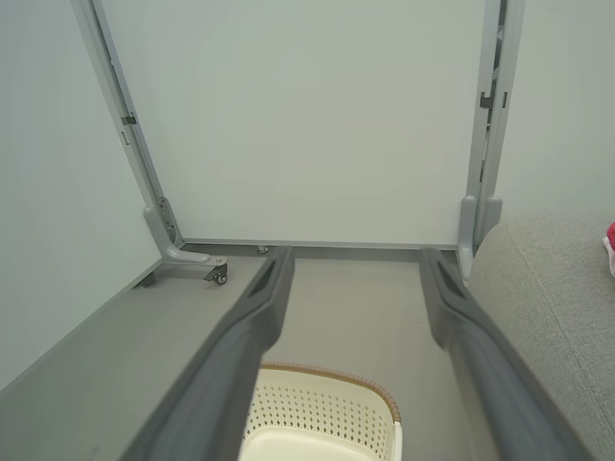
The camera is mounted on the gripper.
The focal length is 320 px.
Question: For this image, determine the depth of the point at (369, 136). Use inches.
Answer: 32.2in

Question: For this image, determine the depth of the point at (164, 378). Use inches.
Answer: 28.9in

Question: For this image, determine the depth of the point at (418, 312). Use inches.
Answer: 30.5in

Question: For this image, determine the depth of the point at (242, 84). Use inches.
Answer: 33.4in

Question: For this image, determine the depth of the point at (537, 164). Use inches.
Answer: 28.3in

Question: For this image, determine the depth of the point at (275, 117). Use inches.
Answer: 34.1in

Question: Work out how far the point at (164, 351) is from the camera's viewpoint. Use inches.
Answer: 31.9in

